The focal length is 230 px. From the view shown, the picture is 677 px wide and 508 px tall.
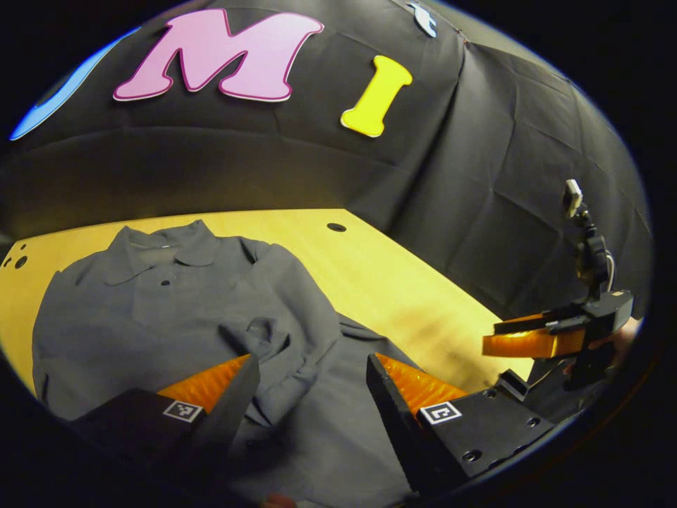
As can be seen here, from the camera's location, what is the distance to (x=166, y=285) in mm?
251

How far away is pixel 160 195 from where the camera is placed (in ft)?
1.178

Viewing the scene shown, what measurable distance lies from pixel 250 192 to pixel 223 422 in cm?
52.2

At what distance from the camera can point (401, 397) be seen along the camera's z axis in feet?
0.268

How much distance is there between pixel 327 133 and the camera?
46.1 cm

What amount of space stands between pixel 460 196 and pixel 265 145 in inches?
21.54

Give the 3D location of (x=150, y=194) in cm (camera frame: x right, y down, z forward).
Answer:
(-39.1, -15.0, 34.0)

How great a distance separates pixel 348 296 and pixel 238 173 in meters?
0.372

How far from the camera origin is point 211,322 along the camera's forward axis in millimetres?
219

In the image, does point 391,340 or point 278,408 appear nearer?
point 278,408

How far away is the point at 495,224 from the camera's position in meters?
0.556

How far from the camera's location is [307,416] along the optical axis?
0.156 meters

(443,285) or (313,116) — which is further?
(443,285)

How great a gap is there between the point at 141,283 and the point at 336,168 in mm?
522

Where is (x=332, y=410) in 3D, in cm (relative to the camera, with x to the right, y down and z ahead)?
(0.0, 17.0, 16.8)

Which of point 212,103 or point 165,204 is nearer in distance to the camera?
point 212,103

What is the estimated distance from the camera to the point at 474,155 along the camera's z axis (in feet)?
1.726
